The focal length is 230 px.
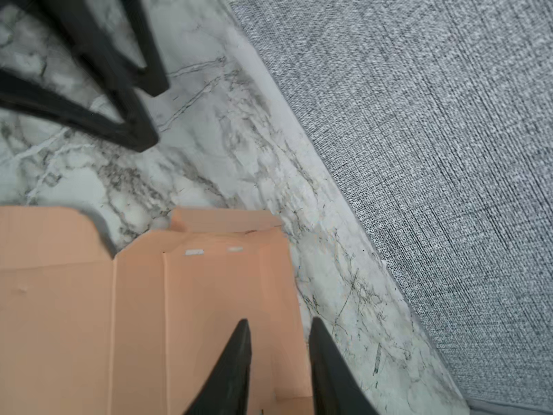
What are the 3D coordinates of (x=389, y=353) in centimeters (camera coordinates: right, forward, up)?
(18.4, 37.7, -22.0)

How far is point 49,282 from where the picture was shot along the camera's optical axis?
6.53 inches

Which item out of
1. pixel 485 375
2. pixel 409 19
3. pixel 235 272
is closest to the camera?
pixel 235 272

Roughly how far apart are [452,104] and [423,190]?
0.411 ft

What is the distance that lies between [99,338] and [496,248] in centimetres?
50.2

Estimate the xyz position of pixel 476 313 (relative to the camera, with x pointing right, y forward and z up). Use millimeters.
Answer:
(355, 405, -174)

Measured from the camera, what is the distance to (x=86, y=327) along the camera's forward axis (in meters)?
0.17

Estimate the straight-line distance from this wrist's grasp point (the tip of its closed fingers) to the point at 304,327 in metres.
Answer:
0.22

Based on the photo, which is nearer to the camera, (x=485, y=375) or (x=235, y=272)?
(x=235, y=272)

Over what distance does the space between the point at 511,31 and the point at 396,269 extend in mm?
368

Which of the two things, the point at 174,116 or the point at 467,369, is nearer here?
the point at 174,116

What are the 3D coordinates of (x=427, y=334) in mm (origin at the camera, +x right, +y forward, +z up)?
(307, 468, -240)

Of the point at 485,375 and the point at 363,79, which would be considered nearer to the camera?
the point at 363,79

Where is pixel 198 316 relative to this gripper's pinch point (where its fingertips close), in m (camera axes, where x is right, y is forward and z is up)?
(-0.075, 0.124, -0.046)

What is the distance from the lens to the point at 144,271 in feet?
0.67

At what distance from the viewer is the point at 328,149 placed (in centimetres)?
44.5

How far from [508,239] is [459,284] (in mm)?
108

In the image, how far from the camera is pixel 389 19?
323 millimetres

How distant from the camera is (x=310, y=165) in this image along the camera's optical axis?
41.1 cm

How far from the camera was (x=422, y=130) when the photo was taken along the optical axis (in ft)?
1.16

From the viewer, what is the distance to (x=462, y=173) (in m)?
0.34

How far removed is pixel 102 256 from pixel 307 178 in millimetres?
290

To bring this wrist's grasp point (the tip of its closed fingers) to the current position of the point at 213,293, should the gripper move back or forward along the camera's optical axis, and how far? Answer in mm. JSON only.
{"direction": "forward", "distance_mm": 138}

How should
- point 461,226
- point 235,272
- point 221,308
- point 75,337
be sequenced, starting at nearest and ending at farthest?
point 75,337 → point 221,308 → point 235,272 → point 461,226

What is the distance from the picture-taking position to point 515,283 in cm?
35.4

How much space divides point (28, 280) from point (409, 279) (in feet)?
1.71

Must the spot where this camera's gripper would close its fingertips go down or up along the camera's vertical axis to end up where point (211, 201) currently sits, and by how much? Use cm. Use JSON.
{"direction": "up", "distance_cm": 5.5}
